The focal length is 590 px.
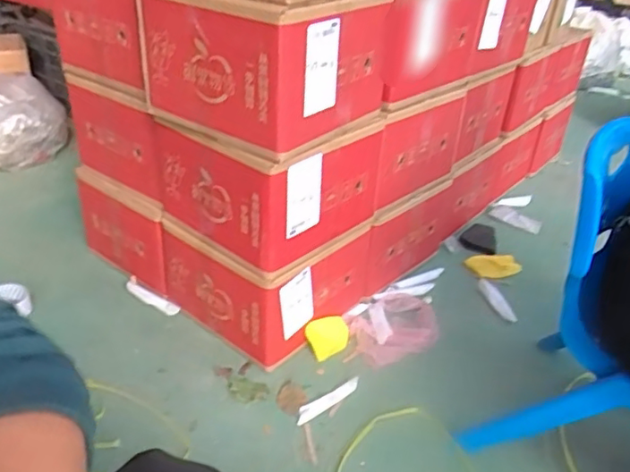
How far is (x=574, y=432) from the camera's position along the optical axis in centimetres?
95.2

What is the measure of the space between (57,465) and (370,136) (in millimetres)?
881

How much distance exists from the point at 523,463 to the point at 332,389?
33.6 cm

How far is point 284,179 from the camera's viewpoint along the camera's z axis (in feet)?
2.913

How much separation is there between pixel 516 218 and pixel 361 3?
93.7 centimetres

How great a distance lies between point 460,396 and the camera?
105.1cm

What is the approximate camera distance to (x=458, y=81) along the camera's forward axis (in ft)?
4.011

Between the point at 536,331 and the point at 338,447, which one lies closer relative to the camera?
the point at 338,447

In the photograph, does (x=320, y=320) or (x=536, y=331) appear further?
(x=536, y=331)

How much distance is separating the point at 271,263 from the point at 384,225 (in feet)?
1.046

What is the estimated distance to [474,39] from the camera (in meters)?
1.215

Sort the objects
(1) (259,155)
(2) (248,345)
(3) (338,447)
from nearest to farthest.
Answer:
(1) (259,155), (3) (338,447), (2) (248,345)

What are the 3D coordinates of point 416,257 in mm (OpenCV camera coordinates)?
(236, 49, 1377)

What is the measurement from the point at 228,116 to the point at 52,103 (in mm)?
1139

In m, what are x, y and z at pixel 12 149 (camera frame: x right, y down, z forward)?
(-0.847, -0.241, 1.653)

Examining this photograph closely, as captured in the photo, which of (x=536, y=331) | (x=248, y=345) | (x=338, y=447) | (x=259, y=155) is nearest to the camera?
(x=259, y=155)

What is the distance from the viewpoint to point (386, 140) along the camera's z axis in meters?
1.093

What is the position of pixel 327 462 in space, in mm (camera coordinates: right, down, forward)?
(21, 362, 944)

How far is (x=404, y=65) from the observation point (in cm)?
104.5

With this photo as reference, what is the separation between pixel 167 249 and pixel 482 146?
0.815m

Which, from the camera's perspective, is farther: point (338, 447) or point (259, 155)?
point (338, 447)

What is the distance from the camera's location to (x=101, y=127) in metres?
1.183

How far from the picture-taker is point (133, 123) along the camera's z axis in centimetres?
108.6
